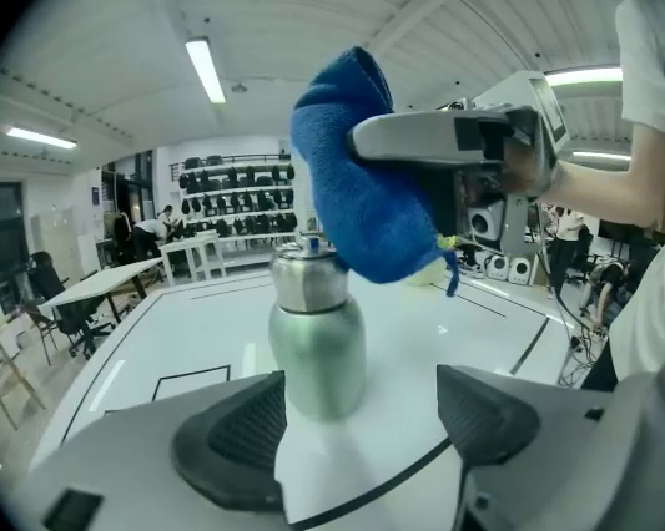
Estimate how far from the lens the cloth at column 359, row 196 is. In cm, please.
approximately 12.3 cm
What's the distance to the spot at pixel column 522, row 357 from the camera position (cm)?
approximately 14.8 cm
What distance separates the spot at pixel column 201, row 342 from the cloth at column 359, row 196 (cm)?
approximately 28.8 cm
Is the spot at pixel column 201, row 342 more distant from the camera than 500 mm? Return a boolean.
false
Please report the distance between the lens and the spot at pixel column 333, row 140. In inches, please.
approximately 4.6 in
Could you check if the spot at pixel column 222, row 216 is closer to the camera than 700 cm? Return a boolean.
true
